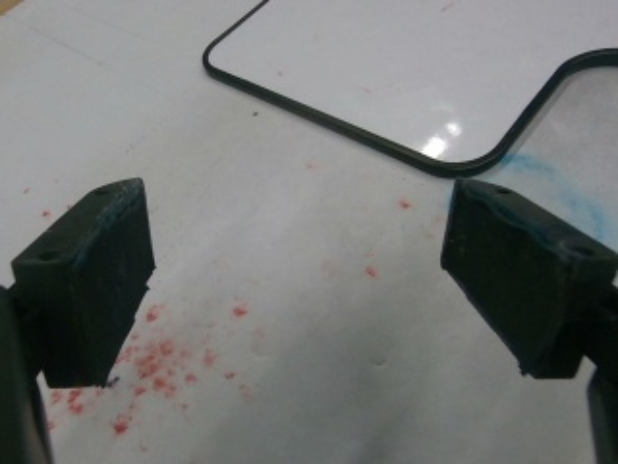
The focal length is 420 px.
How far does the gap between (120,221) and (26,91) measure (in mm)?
219

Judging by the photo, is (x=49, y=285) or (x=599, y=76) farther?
(x=599, y=76)

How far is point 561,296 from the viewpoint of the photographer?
75 millimetres

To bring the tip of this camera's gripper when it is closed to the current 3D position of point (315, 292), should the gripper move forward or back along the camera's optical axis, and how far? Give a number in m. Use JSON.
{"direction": "forward", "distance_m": 0.032}

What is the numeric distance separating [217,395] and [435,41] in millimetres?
172

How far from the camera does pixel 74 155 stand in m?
0.201

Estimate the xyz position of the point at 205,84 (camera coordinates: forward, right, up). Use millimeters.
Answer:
(213, -54, 76)

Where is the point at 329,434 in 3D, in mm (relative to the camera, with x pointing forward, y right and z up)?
(116, 5, -56)

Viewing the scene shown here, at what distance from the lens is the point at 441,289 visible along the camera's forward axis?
0.133 meters

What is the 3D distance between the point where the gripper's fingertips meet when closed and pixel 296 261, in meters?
0.042

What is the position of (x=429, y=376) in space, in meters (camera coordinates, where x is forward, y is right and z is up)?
(0.120, 0.034, -0.040)

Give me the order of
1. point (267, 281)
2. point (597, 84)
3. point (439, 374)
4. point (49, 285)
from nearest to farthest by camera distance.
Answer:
point (49, 285)
point (439, 374)
point (267, 281)
point (597, 84)

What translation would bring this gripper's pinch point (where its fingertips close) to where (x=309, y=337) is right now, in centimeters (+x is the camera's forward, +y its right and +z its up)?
(2.4, 0.4, -3.7)

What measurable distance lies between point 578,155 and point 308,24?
0.462ft

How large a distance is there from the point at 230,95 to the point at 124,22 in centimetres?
12.5

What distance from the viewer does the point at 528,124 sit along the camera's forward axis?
0.530 feet

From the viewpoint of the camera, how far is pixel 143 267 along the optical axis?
0.103 m

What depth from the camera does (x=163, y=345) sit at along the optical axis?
138 millimetres

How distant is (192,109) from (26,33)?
18.8 centimetres

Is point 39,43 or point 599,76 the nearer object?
point 599,76

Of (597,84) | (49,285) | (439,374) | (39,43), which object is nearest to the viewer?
(49,285)

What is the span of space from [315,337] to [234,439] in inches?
1.49

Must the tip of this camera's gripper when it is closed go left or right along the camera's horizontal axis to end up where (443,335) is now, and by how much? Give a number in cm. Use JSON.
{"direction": "right", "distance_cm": 4.3}

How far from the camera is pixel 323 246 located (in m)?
0.149

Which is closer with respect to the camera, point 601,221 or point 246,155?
point 601,221

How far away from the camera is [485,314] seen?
95 millimetres

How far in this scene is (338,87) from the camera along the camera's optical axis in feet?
0.611
